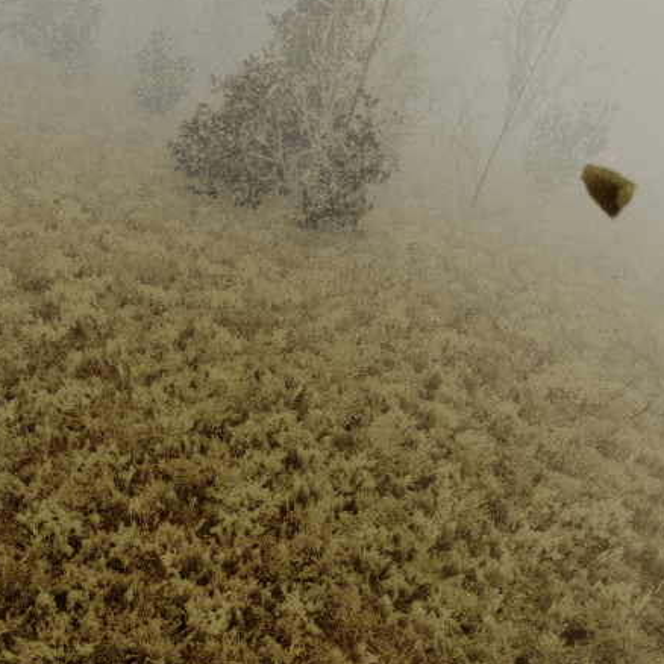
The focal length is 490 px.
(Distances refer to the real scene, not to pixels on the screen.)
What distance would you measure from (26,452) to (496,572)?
5.76 m

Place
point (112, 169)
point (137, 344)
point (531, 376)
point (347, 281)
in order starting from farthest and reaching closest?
point (112, 169), point (347, 281), point (531, 376), point (137, 344)

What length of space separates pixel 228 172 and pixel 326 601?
478 inches

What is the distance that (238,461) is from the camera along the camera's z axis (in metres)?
5.78

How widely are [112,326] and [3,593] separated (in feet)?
15.1

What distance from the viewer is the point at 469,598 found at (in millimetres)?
5100

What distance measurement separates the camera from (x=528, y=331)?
1102cm

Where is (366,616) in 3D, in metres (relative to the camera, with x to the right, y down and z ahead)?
(0.31, 2.72, 4.57)

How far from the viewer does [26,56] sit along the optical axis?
92.4 feet

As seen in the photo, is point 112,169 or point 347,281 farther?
point 112,169

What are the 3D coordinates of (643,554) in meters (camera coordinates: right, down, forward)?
(4.15, 3.00, 6.86)

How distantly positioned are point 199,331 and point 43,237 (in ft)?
13.6

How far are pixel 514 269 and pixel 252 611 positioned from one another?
44.7ft

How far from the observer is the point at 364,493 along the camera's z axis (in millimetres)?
6167

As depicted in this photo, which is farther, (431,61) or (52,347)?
(431,61)

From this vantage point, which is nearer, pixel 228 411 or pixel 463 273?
pixel 228 411

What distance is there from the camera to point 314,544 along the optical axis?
521 centimetres

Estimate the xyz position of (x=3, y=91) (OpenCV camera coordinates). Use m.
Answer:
(-13.34, -9.73, 18.85)

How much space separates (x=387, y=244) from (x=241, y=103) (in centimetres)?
552

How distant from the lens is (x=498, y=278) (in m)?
13.8

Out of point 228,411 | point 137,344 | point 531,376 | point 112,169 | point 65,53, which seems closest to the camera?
point 228,411

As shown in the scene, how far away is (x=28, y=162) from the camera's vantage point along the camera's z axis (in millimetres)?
12813

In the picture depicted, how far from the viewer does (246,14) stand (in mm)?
32185
